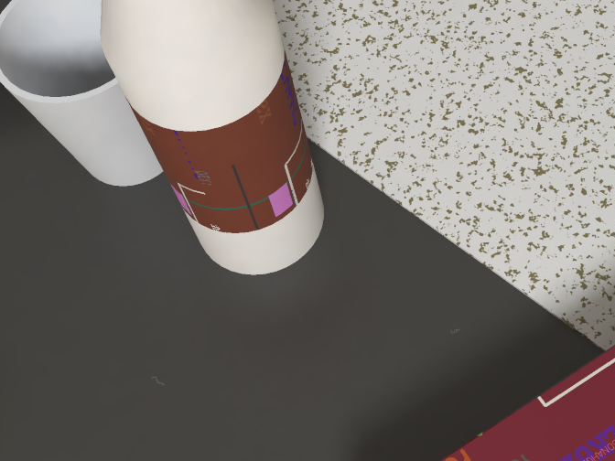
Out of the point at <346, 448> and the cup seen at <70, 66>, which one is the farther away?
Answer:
cup seen at <70, 66>
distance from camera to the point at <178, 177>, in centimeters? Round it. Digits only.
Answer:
37
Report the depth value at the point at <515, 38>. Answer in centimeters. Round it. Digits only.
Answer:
48
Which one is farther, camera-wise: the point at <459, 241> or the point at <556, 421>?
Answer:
point at <459, 241>
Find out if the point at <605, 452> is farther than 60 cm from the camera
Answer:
no
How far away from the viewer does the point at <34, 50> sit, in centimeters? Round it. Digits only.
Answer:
44
